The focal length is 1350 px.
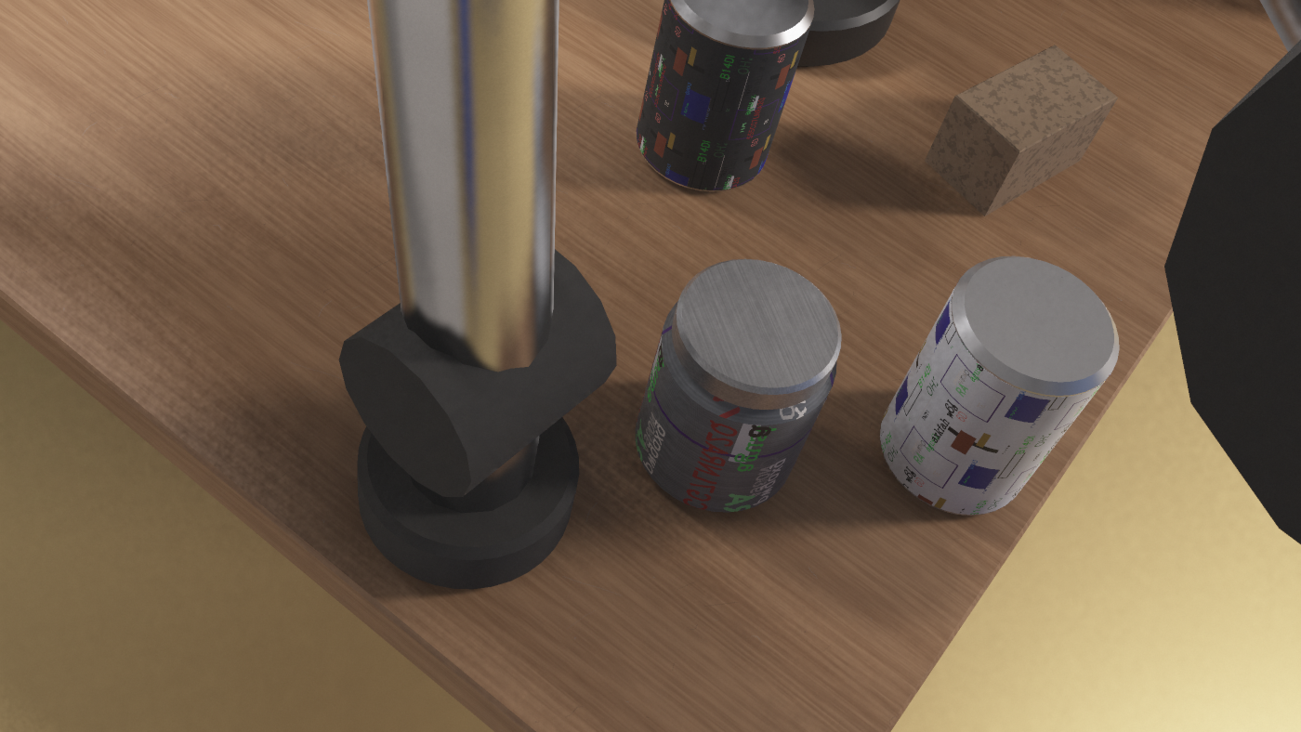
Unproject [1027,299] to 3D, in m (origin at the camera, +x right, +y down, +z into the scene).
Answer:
(0.161, -0.028, 0.574)

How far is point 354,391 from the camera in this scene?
0.514 metres

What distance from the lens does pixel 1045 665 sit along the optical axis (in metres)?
1.608

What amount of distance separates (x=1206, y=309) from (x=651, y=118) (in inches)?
23.49

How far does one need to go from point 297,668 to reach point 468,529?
3.250 ft

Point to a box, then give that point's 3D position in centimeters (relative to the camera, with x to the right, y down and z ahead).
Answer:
(1018, 128), at (19.8, -12.8, 72.4)

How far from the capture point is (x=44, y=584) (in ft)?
4.805

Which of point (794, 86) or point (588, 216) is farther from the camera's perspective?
point (794, 86)

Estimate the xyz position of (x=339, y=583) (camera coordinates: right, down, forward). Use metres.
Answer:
(-0.133, 0.093, 0.576)

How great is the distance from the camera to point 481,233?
42.7 cm

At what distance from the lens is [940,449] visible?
1.977 ft

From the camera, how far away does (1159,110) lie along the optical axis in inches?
32.87

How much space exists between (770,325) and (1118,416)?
1.422 meters

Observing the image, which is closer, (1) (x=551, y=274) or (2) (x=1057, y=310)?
(1) (x=551, y=274)

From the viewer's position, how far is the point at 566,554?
0.592 metres

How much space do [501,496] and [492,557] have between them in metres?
0.025

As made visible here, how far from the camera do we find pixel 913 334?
697mm

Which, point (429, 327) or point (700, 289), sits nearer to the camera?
point (429, 327)
